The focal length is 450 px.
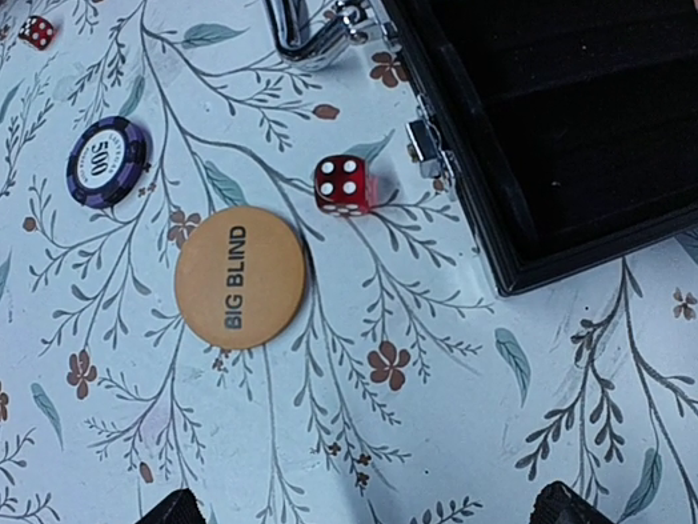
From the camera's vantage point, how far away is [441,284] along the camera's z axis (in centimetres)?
13.9

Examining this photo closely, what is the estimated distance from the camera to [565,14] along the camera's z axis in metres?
0.138

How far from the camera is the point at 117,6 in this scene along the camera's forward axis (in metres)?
0.196

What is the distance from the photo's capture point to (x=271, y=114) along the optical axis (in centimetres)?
16.2

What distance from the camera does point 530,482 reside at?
12.2 cm

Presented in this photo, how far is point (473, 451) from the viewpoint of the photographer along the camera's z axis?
0.419ft

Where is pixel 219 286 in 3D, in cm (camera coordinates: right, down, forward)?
(-4.4, 0.8, 14.9)

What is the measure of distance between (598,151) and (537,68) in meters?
0.036

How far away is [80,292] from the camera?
0.165 m

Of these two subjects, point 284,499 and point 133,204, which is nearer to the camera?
point 284,499

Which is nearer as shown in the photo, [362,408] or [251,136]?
[362,408]

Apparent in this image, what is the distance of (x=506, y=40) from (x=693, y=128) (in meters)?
0.075

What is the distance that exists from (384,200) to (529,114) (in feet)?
0.179

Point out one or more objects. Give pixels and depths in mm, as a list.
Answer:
- red die (343, 186): 135 mm
- loose chip (108, 162): 165 mm
- BIG BLIND button (241, 287): 148 mm

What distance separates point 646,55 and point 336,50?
0.377ft

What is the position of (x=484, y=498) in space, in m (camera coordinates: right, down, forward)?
(0.042, 0.073, 0.124)

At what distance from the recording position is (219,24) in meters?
0.177

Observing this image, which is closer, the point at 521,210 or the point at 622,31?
the point at 521,210
